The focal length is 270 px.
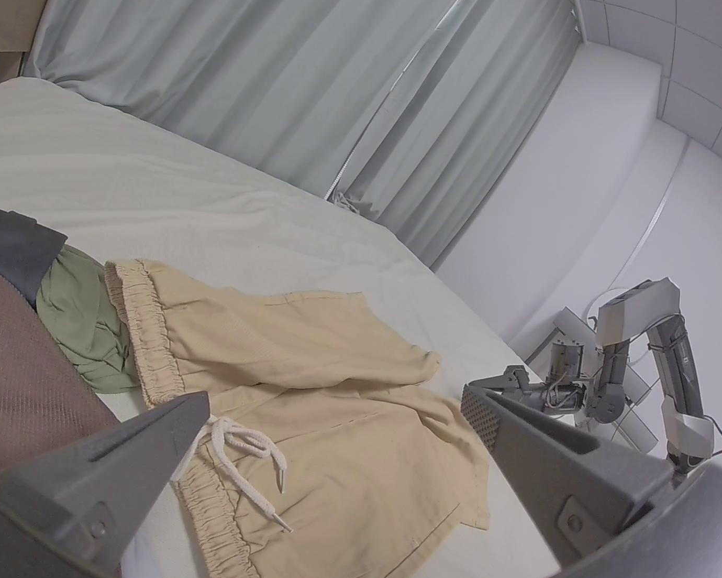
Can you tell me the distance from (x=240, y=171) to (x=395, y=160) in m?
0.877

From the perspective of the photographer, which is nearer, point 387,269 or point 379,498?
point 379,498

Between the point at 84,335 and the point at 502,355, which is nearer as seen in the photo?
the point at 84,335

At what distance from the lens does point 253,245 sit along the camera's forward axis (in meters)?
0.488

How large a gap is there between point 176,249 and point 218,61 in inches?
34.79

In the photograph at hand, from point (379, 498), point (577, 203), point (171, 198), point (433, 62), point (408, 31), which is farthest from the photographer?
point (577, 203)

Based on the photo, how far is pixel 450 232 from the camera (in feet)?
6.993

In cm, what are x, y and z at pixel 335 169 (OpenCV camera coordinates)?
(-12.3, -60.4, 129.1)

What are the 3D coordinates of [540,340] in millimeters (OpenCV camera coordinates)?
(1588, 478, 2192)

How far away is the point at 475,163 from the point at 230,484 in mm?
2104

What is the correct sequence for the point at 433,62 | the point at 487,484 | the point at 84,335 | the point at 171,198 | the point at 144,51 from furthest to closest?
1. the point at 433,62
2. the point at 144,51
3. the point at 171,198
4. the point at 487,484
5. the point at 84,335

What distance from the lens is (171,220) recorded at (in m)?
0.369

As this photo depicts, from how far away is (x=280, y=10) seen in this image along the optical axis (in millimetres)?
648

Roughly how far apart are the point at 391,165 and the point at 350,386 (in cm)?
136.9

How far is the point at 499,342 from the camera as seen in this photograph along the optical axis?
1.077 meters

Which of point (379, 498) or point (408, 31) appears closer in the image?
point (379, 498)

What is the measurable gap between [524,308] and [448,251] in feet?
2.619

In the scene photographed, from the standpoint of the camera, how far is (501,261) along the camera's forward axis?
210.7cm

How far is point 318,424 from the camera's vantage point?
266 millimetres

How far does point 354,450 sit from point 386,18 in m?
1.462

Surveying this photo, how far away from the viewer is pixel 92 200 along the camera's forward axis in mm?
265

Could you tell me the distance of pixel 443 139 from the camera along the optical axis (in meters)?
1.521

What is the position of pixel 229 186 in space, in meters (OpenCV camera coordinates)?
(-0.358, -0.277, 0.657)
